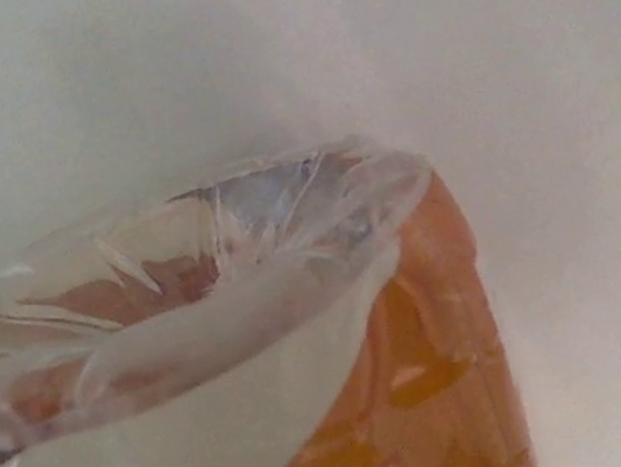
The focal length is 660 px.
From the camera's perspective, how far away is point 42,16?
9.2cm

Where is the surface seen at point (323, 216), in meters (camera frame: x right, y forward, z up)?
(0.002, 0.099, 0.002)

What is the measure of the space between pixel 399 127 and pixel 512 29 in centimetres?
2.4

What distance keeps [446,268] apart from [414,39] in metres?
0.04

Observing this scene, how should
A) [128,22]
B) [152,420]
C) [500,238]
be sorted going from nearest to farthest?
[152,420] < [128,22] < [500,238]

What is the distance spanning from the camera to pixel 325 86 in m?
0.10

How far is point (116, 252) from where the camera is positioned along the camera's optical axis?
9.6cm

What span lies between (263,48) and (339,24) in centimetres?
1.2

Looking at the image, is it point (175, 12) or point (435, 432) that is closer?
point (435, 432)

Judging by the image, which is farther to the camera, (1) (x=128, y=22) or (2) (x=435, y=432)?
(1) (x=128, y=22)

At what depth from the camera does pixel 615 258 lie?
120mm

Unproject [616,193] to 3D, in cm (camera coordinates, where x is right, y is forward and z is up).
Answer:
(5.4, 11.7, 0.7)

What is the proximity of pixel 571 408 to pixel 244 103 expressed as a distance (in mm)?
84

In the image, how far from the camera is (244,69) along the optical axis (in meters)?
0.10

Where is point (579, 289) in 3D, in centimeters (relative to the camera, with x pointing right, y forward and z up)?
(4.9, 12.0, -1.0)

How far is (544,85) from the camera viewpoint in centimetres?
11.0

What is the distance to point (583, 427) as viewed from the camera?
0.13 meters

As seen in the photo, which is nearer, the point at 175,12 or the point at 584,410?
the point at 175,12

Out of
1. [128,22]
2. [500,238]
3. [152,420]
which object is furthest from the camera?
[500,238]

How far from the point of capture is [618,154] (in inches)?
4.56

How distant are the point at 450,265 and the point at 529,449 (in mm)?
42

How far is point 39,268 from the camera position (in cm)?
9.5
